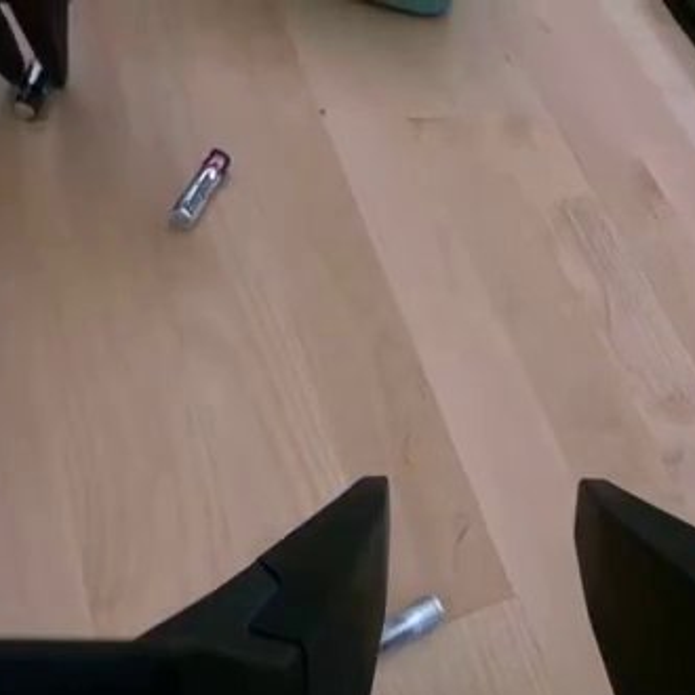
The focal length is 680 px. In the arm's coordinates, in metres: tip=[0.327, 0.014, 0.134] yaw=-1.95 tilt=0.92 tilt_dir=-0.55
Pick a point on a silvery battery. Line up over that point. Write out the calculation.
Silvery battery: pixel (409, 620)
Where the gripper would land: (363, 654)
Offset right in the picture: about 0.016 m
Offset up in the picture: about 0.012 m
Picture right, in the arm's axes = (cos(yaw), sin(yaw)) = (cos(-1.95), sin(-1.95)) = (-0.370, -0.929)
Picture up, in the arm's axes = (-sin(yaw), cos(yaw)) = (0.929, -0.370)
Move = offset right * picture right + offset up * picture up = 0.016 * (-0.370, -0.929) + 0.012 * (0.929, -0.370) = (0.005, -0.019) m
New position = tip + move = (0.327, 0.014) + (0.005, -0.019) = (0.332, -0.005) m
Distance to move = sqrt(0.005^2 + (-0.019)^2) = 0.01965 m
Lined up already (within 0.02 m)? 0.01965 < 0.02, so yes
